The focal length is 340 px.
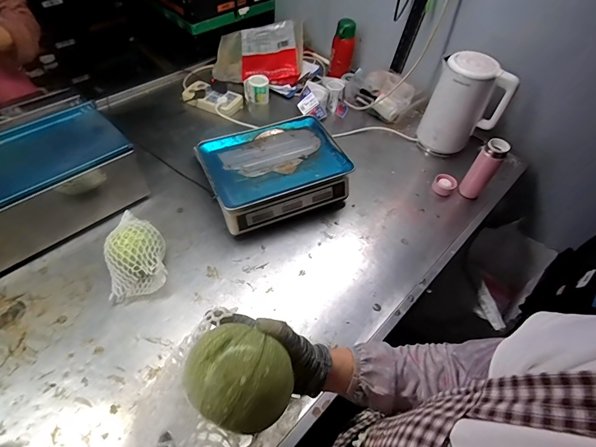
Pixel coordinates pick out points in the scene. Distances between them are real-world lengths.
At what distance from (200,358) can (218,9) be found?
51.56 inches

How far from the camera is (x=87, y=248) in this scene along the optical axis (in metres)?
0.76

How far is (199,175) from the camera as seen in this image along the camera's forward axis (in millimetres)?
912

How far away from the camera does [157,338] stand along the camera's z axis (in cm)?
65.0

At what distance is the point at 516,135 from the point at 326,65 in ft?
2.33

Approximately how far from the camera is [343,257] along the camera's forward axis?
0.78 meters

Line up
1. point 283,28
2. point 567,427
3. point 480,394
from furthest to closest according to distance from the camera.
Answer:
point 283,28, point 480,394, point 567,427

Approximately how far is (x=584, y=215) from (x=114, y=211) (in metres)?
1.32

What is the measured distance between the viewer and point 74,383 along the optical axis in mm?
591

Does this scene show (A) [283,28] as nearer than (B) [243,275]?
No

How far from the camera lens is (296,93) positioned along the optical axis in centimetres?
117.5

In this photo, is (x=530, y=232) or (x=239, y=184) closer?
(x=239, y=184)

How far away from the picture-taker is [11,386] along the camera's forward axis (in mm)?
578

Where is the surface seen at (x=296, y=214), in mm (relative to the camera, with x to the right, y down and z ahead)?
(-5, -21, 827)

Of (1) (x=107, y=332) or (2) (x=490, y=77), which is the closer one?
(1) (x=107, y=332)

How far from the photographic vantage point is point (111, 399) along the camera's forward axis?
0.58 metres

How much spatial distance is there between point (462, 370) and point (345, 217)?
0.50m

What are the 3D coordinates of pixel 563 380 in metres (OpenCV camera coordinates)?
(0.173, 0.103, 0.221)

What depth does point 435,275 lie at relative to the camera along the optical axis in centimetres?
73.3

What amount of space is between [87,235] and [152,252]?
21.4 cm

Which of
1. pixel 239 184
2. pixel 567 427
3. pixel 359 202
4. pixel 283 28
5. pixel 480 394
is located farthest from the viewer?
pixel 283 28

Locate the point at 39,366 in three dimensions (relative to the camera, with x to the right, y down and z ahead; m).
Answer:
(-0.459, 0.254, 0.601)

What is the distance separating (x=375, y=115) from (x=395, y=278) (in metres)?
0.59
